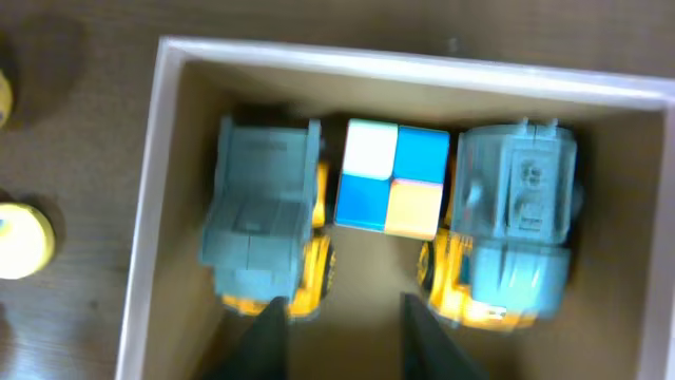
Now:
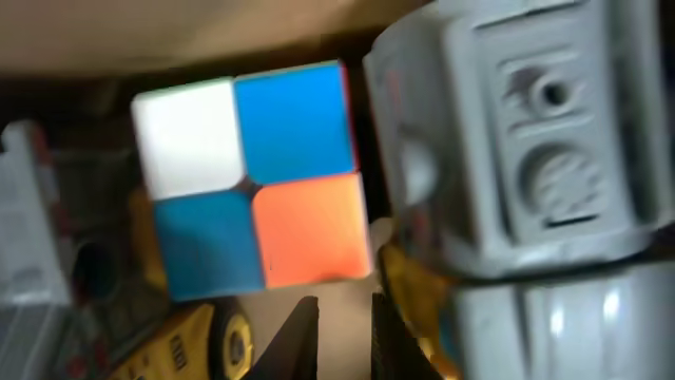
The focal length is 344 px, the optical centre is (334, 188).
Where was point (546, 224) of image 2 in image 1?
[520, 228]
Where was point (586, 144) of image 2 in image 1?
[543, 196]
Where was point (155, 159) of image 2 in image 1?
[351, 153]
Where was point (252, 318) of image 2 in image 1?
[335, 260]
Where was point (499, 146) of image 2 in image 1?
[510, 188]
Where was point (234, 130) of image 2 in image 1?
[393, 151]
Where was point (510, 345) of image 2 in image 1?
[495, 272]
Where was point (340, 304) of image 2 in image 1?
[389, 267]
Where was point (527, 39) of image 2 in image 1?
[531, 152]
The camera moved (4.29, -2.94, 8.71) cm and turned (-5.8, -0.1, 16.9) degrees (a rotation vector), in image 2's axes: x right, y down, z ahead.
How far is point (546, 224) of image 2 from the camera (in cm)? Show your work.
Match in image 1: (520, 228)
Lens distortion: small
Corrected for the turn = (520, 228) rotated by (5.8, 0.1, -16.9) degrees = (520, 138)
Disparity in y = 138 - 224 = -86 px
Pixels from centre = 138 - 188 = -50 px
Depth = (focal length * move down - pixels from centre * move ahead) / disparity = (344 * (-2.94) - (-50) * 8.71) / (-86) = (-1011.36 - (-435.5)) / (-86) = -575.86 / (-86) = 6.7 cm
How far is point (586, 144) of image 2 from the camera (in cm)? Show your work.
Match in image 1: (543, 196)
Lens distortion: small
Corrected for the turn = (543, 196) rotated by (5.8, 0.1, -16.9) degrees = (534, 99)
Disparity in x = 534 - 586 = -52 px
Pixels from centre = 534 - 334 = 200 px
Depth = (focal length * move right - pixels from centre * move ahead) / disparity = (344 * 4.29 - 200 * 8.71) / (-52) = (1475.76 - 1742) / (-52) = -266.24 / (-52) = 5.1 cm
